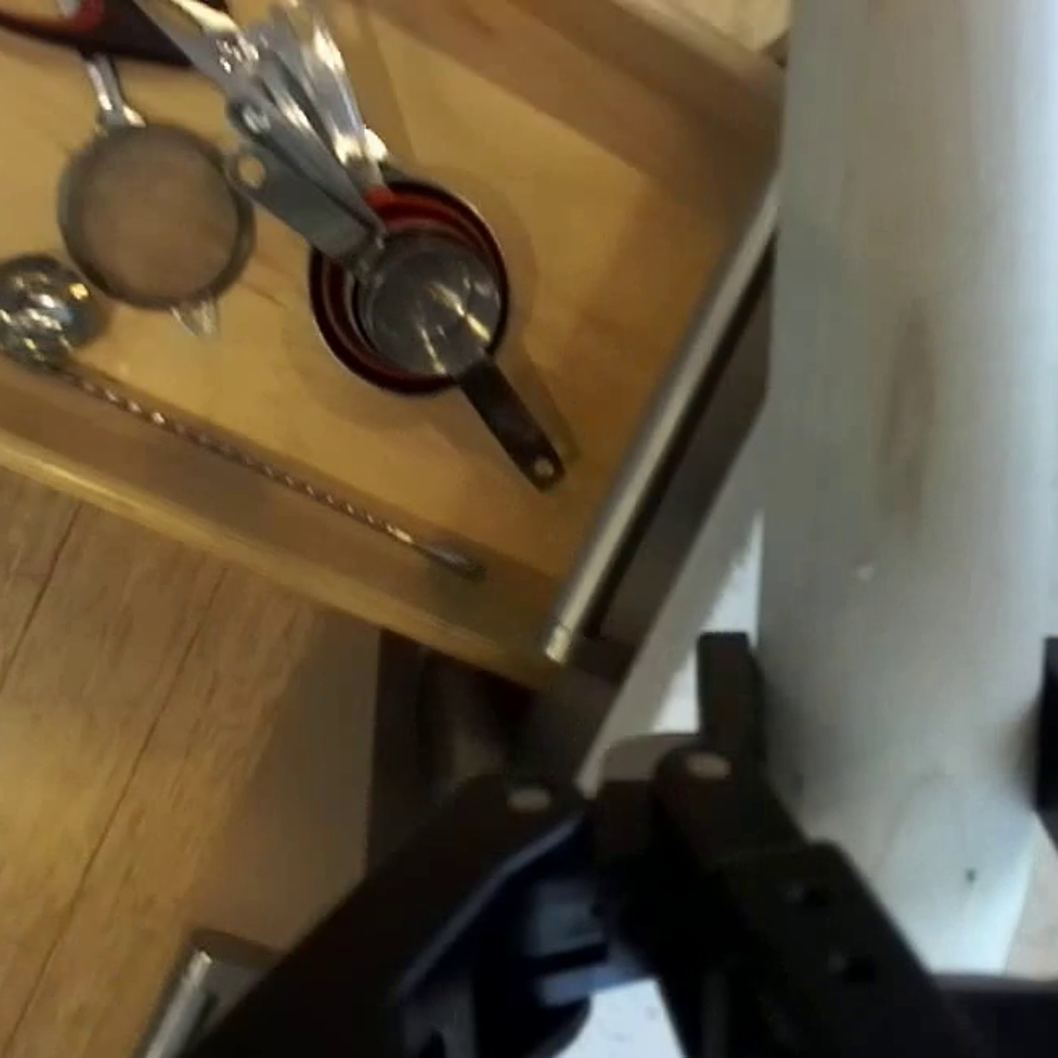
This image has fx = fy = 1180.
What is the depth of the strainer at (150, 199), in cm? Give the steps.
Real span ≈ 7.8 cm
Edge pixels: (110, 297), (180, 127)
Span in the image = √((180 − 110)² + (297 − 127)²) = 184 px
Depth = focal length × real span ÷ span in the image = 1180 × 7.8 ÷ 184 = 50.0 cm
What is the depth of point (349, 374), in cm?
54.3
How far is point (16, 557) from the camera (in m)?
1.129
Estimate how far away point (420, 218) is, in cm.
52.0
